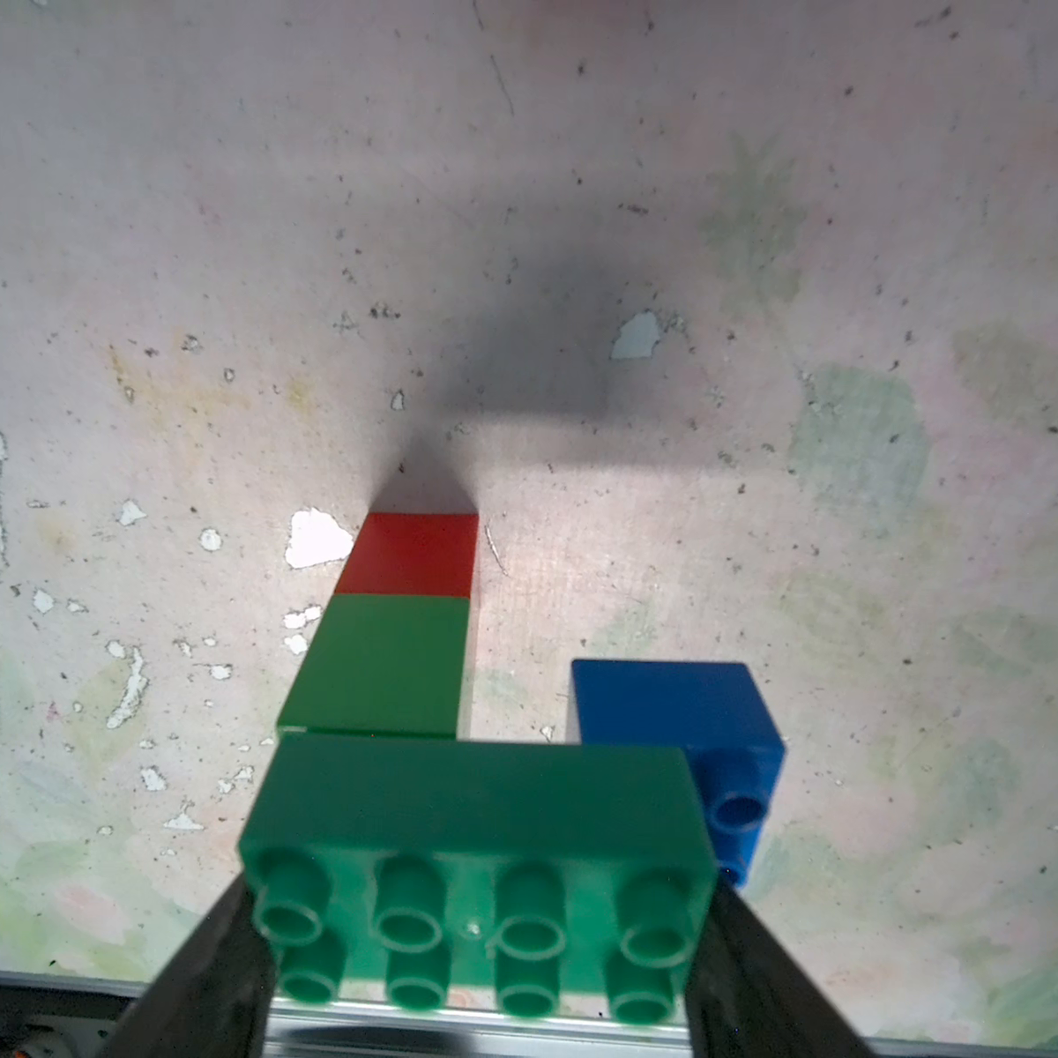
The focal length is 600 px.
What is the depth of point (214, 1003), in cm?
7.2
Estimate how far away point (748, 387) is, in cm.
14.8
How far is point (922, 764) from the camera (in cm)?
20.4
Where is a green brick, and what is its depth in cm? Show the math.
Location: (492, 853)
Opposite edges: (244, 870), (712, 887)
Size in pixels = √((712 − 244)² + (887 − 870)²) = 468 px
Physical size ≈ 5.6 cm
Depth = focal length × physical size / size in pixels = 600 × 5.6 / 468 = 7.2 cm
